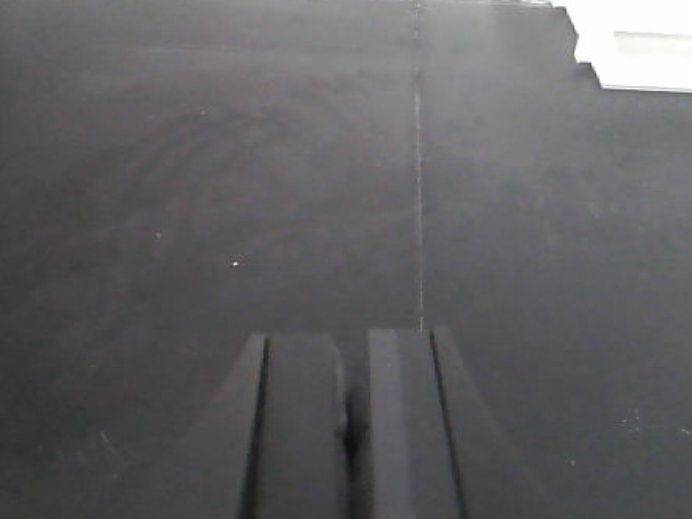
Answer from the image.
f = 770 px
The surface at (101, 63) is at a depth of twenty-three inches.
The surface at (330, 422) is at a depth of four inches.
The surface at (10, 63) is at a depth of twenty-three inches.
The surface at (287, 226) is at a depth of sixteen inches.
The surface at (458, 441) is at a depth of four inches.
